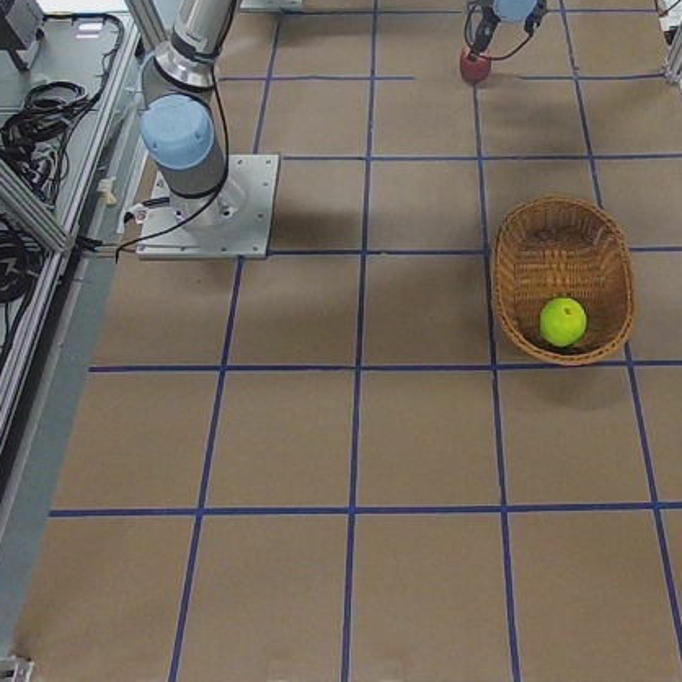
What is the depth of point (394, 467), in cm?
97.9
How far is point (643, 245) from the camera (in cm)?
118.5
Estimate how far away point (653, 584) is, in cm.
88.9
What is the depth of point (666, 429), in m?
1.004
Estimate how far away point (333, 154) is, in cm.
130.4
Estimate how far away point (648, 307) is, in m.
1.113
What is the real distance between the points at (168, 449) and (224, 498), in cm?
12.9
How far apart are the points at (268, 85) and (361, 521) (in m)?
0.990
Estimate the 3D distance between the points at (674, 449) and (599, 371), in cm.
17.1
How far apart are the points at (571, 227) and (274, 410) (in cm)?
65.4
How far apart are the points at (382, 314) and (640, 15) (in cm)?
104.7
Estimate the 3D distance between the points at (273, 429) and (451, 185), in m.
0.603
